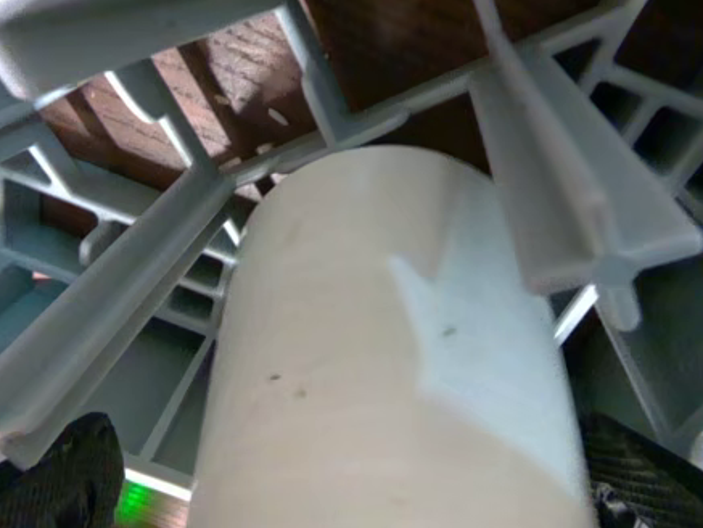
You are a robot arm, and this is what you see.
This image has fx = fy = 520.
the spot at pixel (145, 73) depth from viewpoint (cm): 11.2
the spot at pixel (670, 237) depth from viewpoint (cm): 5.4
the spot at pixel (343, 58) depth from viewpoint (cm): 11.6
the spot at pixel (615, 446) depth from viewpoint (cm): 8.2
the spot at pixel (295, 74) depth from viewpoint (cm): 12.1
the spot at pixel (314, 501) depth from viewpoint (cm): 6.4
